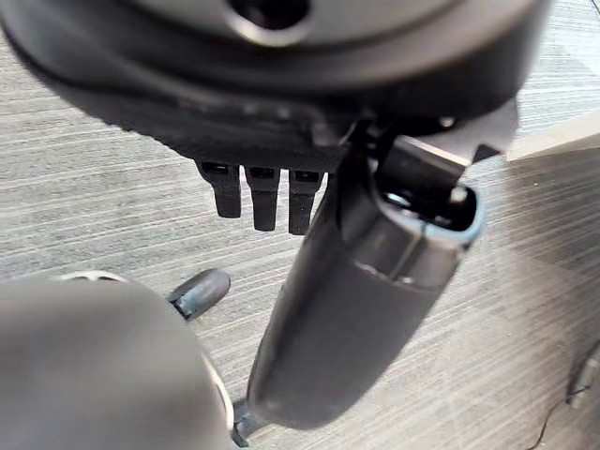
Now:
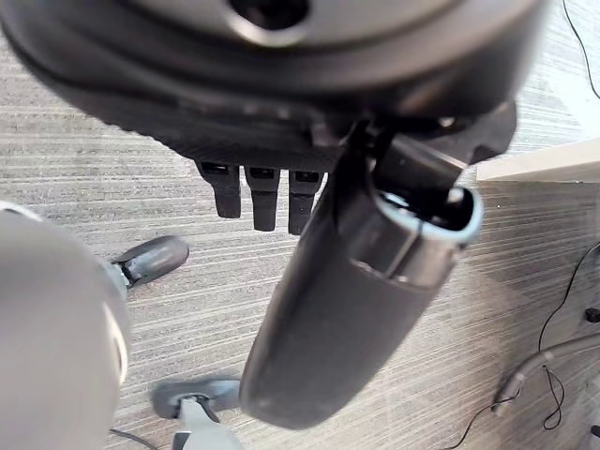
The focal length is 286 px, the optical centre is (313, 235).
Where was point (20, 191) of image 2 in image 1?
[72, 250]
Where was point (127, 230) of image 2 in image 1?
[172, 270]
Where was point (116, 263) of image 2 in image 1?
[169, 303]
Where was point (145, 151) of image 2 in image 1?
[178, 193]
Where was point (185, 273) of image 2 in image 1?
[230, 302]
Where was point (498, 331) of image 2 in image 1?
[559, 317]
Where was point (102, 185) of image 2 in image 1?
[144, 232]
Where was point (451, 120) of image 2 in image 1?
on the gripper
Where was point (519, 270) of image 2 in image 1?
[571, 248]
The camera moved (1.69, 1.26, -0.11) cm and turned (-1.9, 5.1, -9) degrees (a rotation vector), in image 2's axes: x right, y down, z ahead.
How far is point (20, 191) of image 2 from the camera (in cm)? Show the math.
In image 1: (72, 250)
Lens distortion: small
Without the rotation = (72, 250) rotated by (1.9, -5.1, 9) degrees = (26, 198)
Parallax in y = 198 - 191 = 7 px, too small to triangulate
Depth by eye ≈ 49.3 cm
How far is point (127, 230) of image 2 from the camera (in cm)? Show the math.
In image 1: (172, 270)
Lens distortion: small
Without the rotation = (172, 270) rotated by (1.9, -5.1, 9) degrees = (136, 236)
Parallax in x = 136 - 127 = 9 px, too small to triangulate
Depth by eye ≈ 55.2 cm
